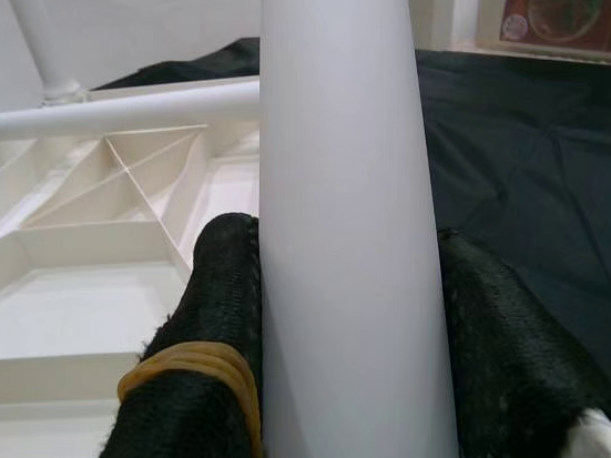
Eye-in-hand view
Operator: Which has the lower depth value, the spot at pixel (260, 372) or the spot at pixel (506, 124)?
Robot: the spot at pixel (260, 372)
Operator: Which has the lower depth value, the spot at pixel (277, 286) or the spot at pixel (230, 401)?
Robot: the spot at pixel (230, 401)
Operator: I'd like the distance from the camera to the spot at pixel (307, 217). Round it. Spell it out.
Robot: three inches
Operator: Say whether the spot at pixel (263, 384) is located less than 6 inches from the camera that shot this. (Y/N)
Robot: Y
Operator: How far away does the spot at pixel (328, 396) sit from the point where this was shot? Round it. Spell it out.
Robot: three inches
